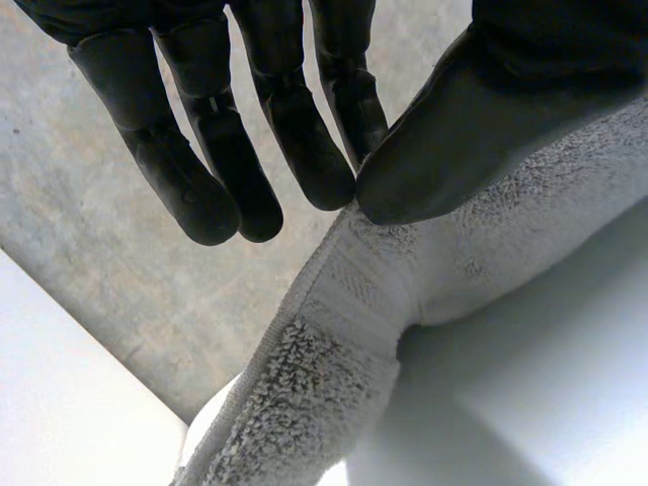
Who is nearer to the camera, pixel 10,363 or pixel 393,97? Pixel 10,363 is the nearer one.
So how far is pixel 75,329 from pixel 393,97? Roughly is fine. Straight line: 59 centimetres.
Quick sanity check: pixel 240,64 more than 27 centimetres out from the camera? yes
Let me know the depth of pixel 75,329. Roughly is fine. The camera is 55 centimetres from pixel 75,329.
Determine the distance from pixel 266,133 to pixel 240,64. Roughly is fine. Best guess: 11 centimetres.
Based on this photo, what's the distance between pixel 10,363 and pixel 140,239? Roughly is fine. I get 22 centimetres.
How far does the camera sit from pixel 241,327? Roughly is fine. It's 63 centimetres away.
